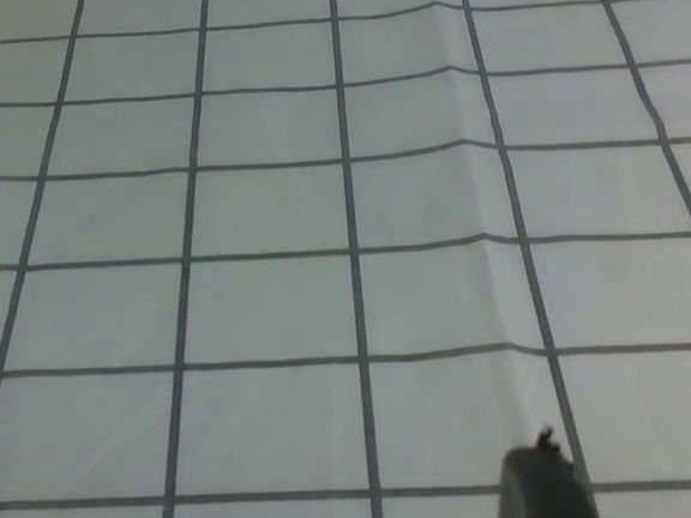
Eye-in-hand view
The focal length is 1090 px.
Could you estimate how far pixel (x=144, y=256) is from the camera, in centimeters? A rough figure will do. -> around 31 centimeters
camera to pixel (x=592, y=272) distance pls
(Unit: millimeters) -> around 299 millimeters
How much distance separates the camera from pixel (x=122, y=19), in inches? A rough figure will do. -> around 16 inches
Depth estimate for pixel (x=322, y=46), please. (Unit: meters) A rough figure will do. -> around 0.38 meters
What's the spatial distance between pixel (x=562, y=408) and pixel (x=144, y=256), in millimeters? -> around 122 millimeters
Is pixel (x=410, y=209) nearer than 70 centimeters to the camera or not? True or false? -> true
